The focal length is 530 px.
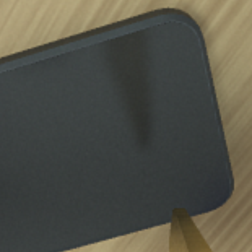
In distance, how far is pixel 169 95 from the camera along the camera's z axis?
164mm

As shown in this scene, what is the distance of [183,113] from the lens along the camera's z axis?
6.61 inches

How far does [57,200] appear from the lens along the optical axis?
180 millimetres

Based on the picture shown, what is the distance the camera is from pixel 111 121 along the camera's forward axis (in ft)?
0.545

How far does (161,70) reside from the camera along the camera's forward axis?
159mm

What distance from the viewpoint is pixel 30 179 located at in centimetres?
17.4
